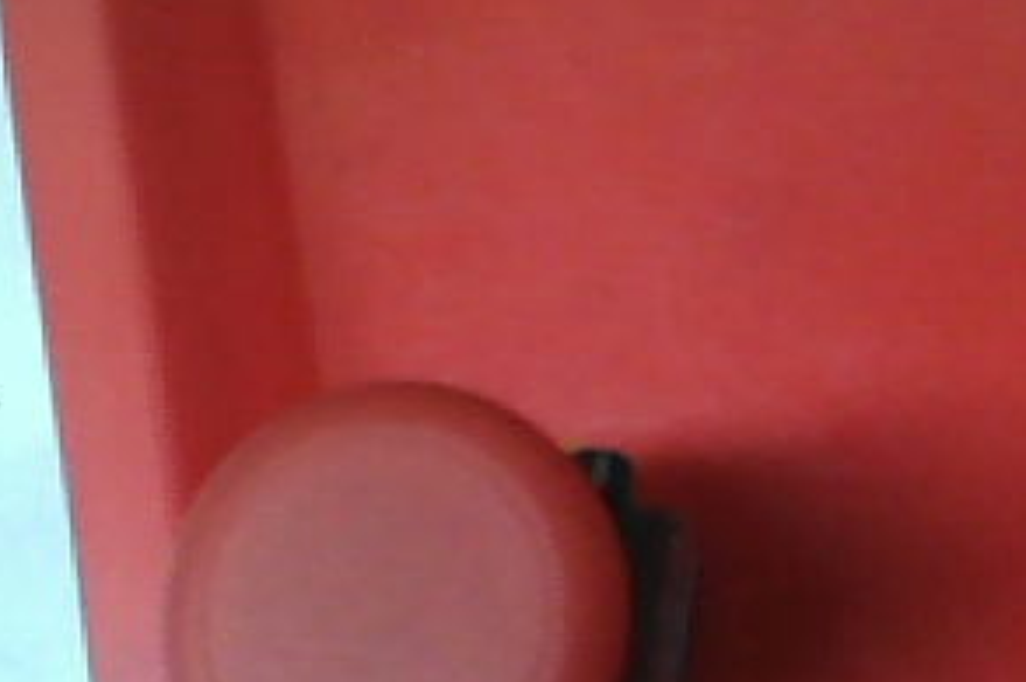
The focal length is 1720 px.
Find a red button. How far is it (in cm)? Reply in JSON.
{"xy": [400, 585], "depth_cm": 14.0}
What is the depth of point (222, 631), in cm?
14.3
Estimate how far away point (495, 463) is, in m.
0.140
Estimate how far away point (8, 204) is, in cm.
24.2
